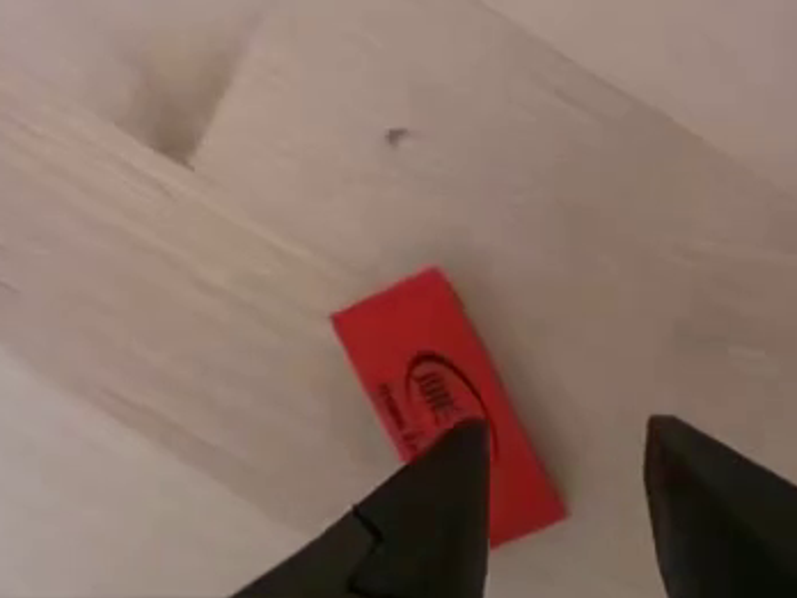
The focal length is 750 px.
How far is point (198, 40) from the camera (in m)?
0.119
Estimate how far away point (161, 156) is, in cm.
12.3
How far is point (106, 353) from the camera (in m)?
0.130
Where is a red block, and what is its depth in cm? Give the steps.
Pixel: (408, 337)
Edges: (395, 443), (501, 390)
Span in pixels = √((501 − 395)² + (443 − 390)²) = 119 px
True span ≈ 2.0 cm
Distance from the camera = focal length × true span ÷ span in pixels = 750 × 2.0 ÷ 119 = 12.6 cm
